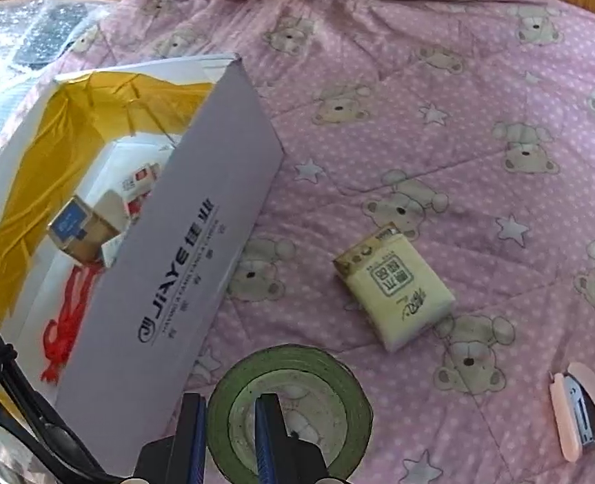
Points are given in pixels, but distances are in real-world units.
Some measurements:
how far the point at (295, 424) from the point at (14, 225)
Around 37.6 centimeters.

Looking at this photo, what's the depth of the point at (567, 405)?
21.3 centimeters.

Which one's nearer, the point at (295, 424) or the point at (14, 225)?
The point at (295, 424) is nearer the lens.

The point at (330, 20) vs the point at (193, 329), which is nearer the lens?
The point at (193, 329) sits closer.

Would you say the point at (96, 174) lies more than 70 centimeters from where the camera is? Write 1 for yes and 0 for no.
0

Tell me if the point at (338, 247) is nearer to the camera than 14 centimeters. Write 1 for yes and 0 for no.
0

how far between the point at (96, 174) and the point at (338, 247)
Looks like 29.5 centimeters.

